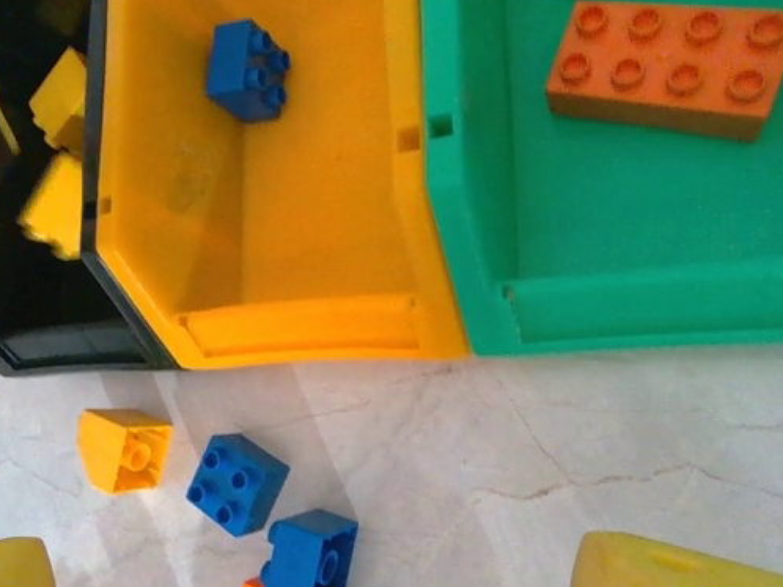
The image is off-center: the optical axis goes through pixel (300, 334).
1. Identify the loose legos and give its position relative to the camera as x, y, z in inches, using the axes x right, y down, z forward.
(0.1, 3.2, 8.7)
